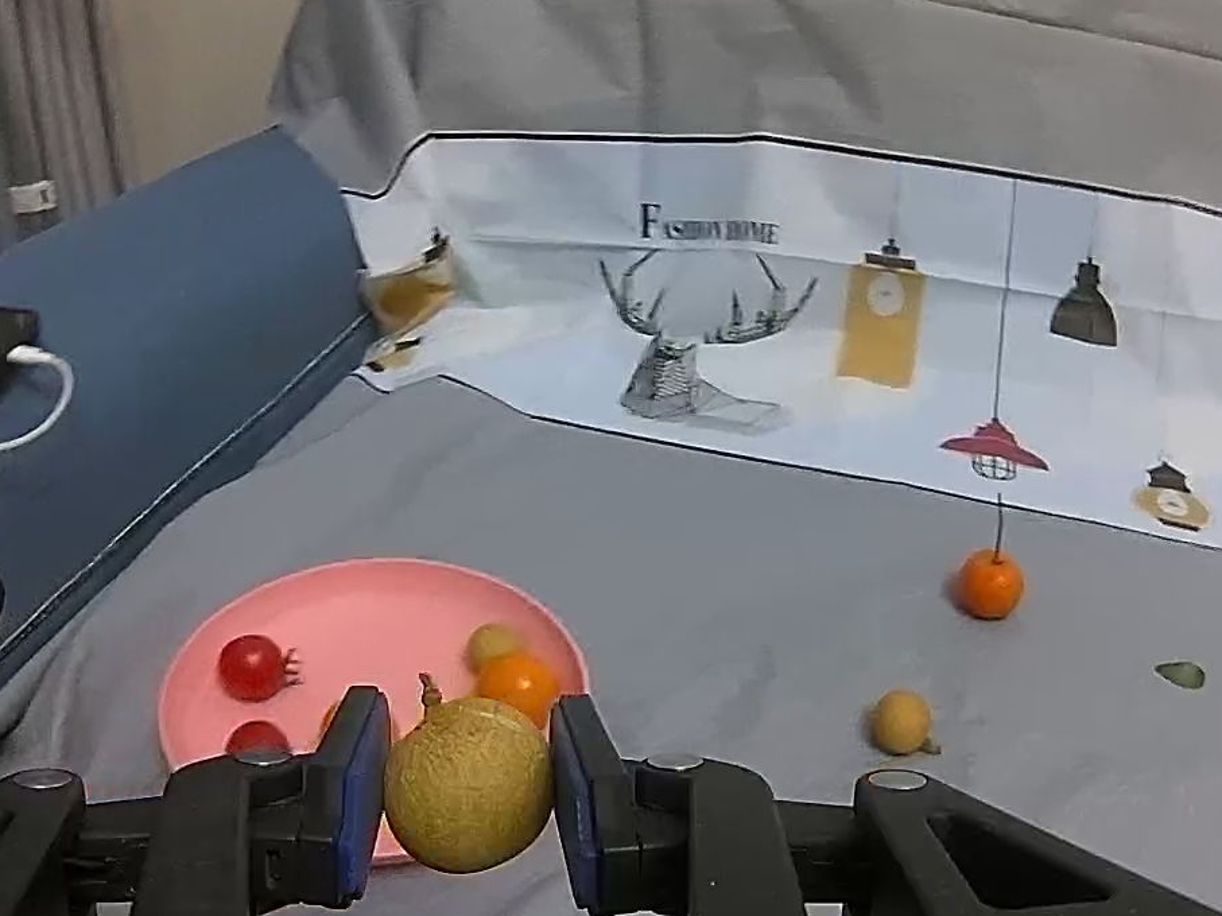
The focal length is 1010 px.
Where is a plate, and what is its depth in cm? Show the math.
Location: (375, 609)
Endpoints: (162, 679), (559, 621)
Size in the image = √((559 − 162)² + (679 − 621)²) = 401 px
True size ≈ 19.5 cm
Distance from the camera = focal length × true size / size in the image = 1010 × 19.5 / 401 = 49.1 cm
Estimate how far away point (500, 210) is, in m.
0.82
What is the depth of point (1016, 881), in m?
0.07
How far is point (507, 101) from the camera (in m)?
0.79
